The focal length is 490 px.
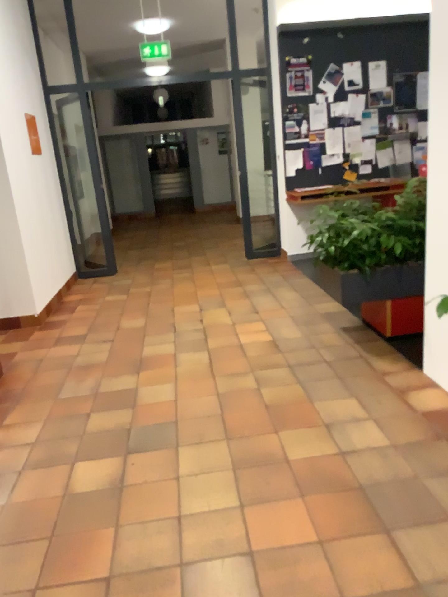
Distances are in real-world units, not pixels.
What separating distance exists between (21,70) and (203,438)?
4.15 meters

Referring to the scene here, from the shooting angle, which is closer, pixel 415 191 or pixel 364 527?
pixel 364 527

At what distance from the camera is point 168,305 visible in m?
4.76

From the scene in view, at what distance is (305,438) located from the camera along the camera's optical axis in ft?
7.87

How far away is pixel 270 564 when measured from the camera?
1.69m

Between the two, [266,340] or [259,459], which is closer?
[259,459]

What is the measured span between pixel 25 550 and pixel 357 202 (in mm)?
3017

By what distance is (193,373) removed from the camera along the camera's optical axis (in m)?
3.25

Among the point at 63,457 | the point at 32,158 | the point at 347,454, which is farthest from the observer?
the point at 32,158

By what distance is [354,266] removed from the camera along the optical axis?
3.28 m

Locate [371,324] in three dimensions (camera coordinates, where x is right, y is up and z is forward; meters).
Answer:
(1.10, -0.24, 3.63)

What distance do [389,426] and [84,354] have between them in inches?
92.1

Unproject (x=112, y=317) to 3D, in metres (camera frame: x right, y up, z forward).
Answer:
(-1.05, -0.24, 4.60)

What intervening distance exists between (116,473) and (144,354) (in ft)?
4.67

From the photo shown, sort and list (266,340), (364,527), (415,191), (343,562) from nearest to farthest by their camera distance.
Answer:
(343,562), (364,527), (415,191), (266,340)

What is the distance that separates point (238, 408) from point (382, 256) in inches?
55.8

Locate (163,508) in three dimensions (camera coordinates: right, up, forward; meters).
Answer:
(-0.25, -0.90, 2.02)

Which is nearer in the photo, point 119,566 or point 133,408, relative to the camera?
point 119,566

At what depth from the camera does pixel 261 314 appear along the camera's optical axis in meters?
4.28

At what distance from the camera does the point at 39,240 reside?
4.87 m

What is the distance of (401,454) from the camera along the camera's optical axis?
220 centimetres

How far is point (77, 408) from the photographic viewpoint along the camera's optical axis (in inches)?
116

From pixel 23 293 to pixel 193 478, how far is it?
3.01m
